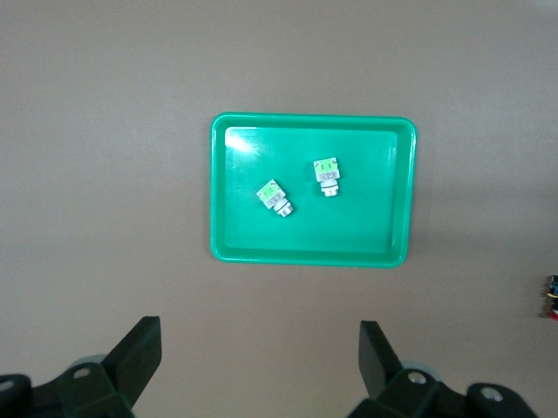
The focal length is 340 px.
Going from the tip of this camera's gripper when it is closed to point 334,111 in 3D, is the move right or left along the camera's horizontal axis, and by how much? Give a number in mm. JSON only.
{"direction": "right", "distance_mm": 99}

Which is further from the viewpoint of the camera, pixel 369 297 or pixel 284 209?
pixel 369 297

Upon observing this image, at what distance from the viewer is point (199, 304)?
62.6 cm

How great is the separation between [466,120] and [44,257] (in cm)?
78.8

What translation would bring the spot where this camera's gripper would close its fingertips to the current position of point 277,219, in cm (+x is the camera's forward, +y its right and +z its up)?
(43.5, 0.3, 5.1)

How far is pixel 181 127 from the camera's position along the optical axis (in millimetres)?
578

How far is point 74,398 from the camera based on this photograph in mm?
91

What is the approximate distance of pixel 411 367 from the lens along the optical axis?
63.6 cm

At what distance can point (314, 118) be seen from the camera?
547 mm

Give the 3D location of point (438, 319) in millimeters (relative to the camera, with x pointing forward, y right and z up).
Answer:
(621, 291, -197)

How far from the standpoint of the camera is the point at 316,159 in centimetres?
58.2

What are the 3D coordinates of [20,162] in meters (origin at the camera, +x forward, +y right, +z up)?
(0.591, -0.462, 0.089)

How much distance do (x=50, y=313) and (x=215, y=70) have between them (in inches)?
21.42

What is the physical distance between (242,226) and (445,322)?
1.355 feet

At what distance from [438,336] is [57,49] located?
0.84 metres

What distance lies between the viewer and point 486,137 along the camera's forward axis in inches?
22.45

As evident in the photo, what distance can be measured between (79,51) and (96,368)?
622mm

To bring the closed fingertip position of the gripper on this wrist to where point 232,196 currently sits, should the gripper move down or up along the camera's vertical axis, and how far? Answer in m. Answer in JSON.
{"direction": "up", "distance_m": 0.091}

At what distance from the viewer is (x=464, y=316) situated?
62.0cm

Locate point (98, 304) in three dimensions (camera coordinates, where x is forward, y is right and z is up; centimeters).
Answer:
(63.0, -34.3, -17.2)

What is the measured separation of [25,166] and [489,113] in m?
0.81

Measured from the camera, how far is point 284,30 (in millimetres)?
551

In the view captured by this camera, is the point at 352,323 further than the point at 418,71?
Yes

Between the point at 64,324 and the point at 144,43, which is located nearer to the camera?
the point at 144,43

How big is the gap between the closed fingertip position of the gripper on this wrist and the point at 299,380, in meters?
0.55
